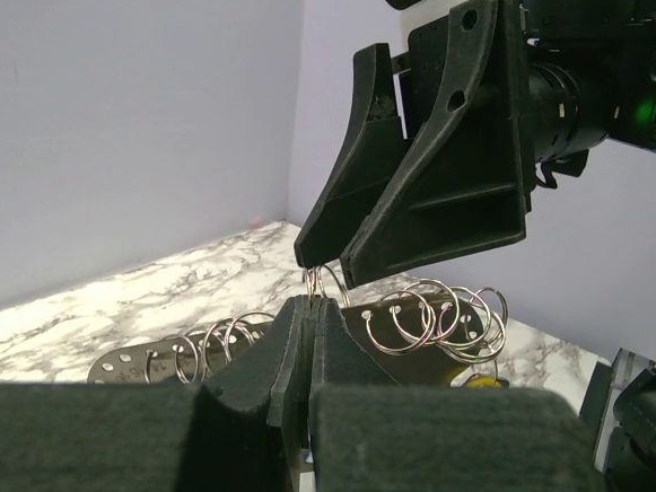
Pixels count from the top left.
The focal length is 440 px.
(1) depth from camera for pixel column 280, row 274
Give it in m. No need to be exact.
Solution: 0.83 meters
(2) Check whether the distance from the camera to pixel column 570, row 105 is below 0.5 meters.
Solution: Yes
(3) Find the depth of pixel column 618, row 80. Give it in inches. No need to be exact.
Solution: 10 inches
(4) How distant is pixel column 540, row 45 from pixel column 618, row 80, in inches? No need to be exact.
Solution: 2 inches
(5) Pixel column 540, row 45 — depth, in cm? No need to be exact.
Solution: 24 centimeters
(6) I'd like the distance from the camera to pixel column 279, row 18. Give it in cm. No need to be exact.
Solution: 86 centimeters
